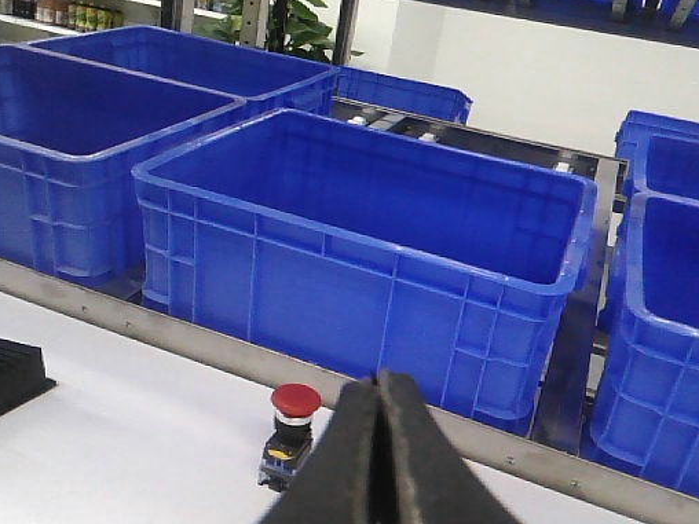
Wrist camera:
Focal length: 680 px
From the camera's viewpoint, the farther of pixel column 80, row 107 and pixel column 677, row 334 is pixel column 80, row 107.
The actual distance between pixel column 213, row 44 and pixel column 80, row 107 is close to 329 millimetres.
As the crow flies, pixel column 90, row 398 to pixel column 33, row 253 is 222 millimetres.
The distance from pixel column 289, row 380 to pixel column 246, row 510 is 173 millimetres.
In camera coordinates, pixel column 213, row 44 has a depth of 1273 millimetres.
The distance between the lens and pixel column 246, row 510 is 512 millimetres.
By my estimate, pixel column 33, row 253 is 753 millimetres from the camera.
Looking through the camera, pixel column 289, row 380 is about 670 millimetres away.
